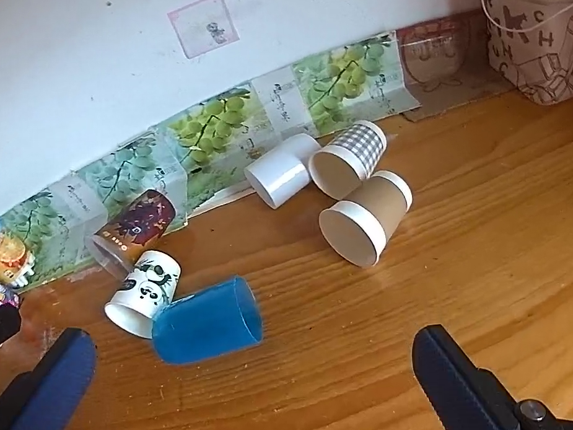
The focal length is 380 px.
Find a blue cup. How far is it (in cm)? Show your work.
Position in the image: (213, 322)
Endpoints: (194, 293), (215, 356)
Size in the image = √((215 − 194)² + (356 − 293)²) = 66 px
True size ≈ 6.5 cm
Depth = focal length × true size / size in the image = 380 × 6.5 / 66 = 37.4 cm
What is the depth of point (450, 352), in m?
0.089
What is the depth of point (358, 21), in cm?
45.5
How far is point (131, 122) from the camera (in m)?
0.520
